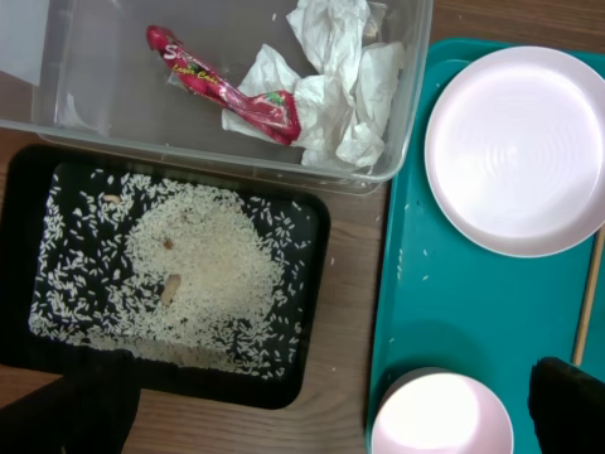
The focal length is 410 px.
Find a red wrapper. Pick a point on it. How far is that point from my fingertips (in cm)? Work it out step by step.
Where the fingertips would meet: pixel (332, 373), depth ≈ 9.5 cm
Red wrapper: pixel (266, 109), depth ≈ 34.3 cm
Forward = object depth − fingertip depth = 34.3 − 9.5 = 24.8 cm
Right of the fingertips ≈ -5.8 cm
Down from the fingertips ≈ -13.4 cm
Total distance = √(forward² + right² + down²) = √(24.8² + (-5.8)² + (-13.4)²) = 28.8 cm
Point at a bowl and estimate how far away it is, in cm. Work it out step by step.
Location: (443, 415)
Edge pixels: (380, 411), (506, 411)
Size in pixels = 506 − 380 = 126 px
True size ≈ 10.6 cm
Depth = focal length × true size / size in pixels = 410 × 10.6 / 126 = 34.5 cm
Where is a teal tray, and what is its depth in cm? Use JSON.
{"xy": [477, 320], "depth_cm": 38.5}
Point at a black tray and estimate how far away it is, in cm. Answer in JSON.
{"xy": [17, 348], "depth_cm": 37.0}
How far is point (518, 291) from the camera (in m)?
0.386
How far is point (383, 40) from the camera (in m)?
0.340
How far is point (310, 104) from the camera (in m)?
0.342
